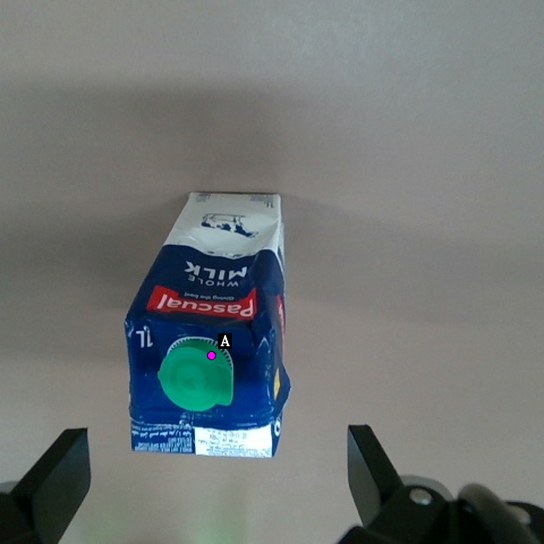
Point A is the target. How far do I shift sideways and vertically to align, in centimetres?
0.5cm to the left / 2.1cm up
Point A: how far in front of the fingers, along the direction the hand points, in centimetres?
2.9cm
